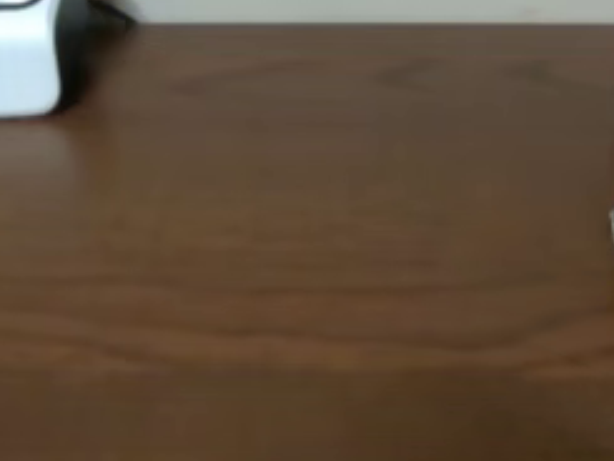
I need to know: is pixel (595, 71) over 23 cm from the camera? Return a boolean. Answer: true
